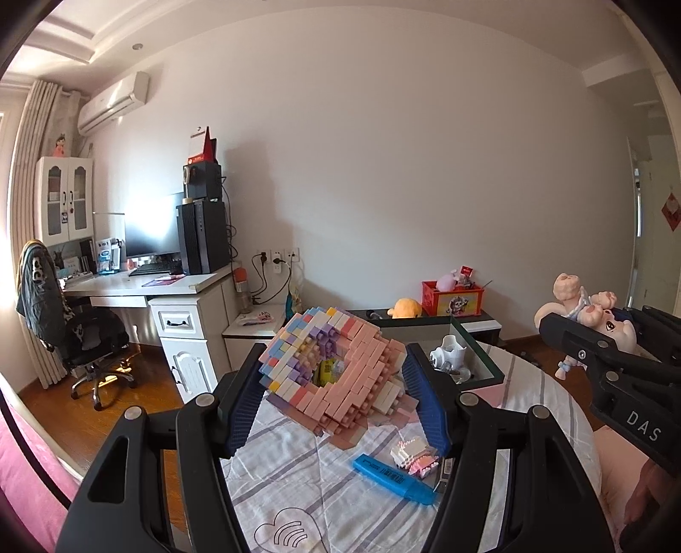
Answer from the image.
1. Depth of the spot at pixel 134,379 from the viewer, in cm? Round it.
134
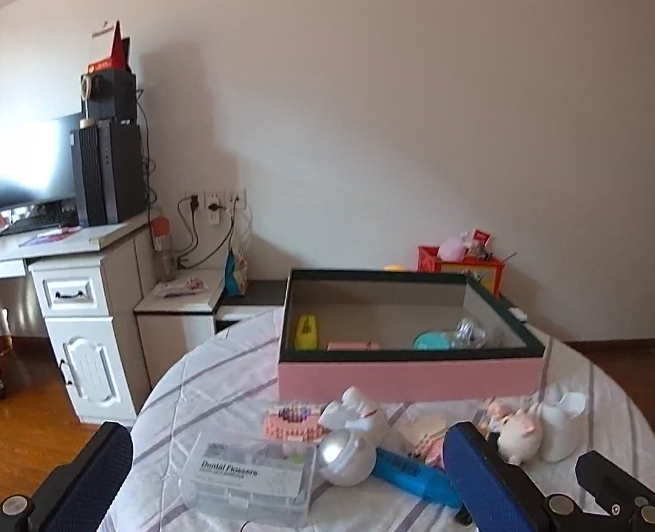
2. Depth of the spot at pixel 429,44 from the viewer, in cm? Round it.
139
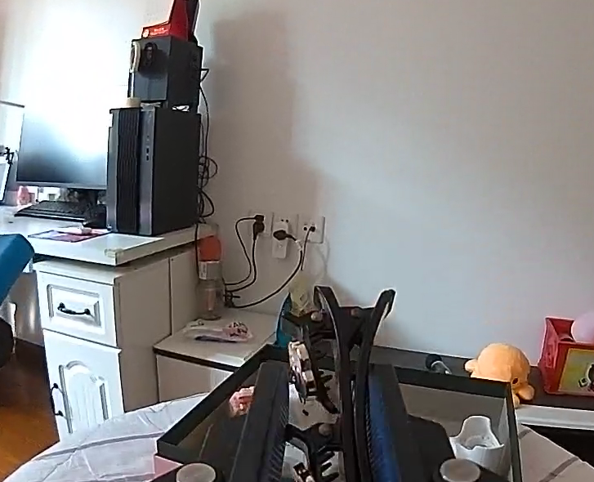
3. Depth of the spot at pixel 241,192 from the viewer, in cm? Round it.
167
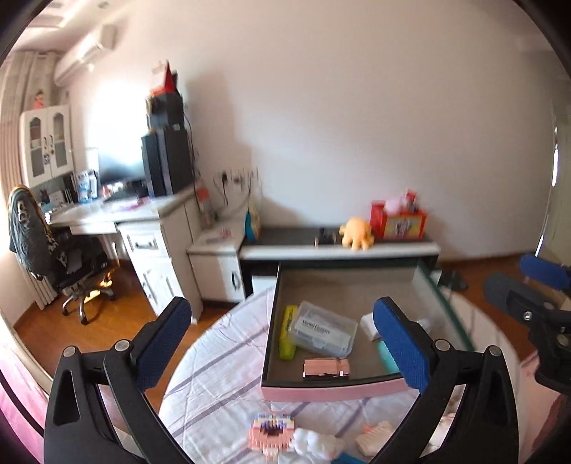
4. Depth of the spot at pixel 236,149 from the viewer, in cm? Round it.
128
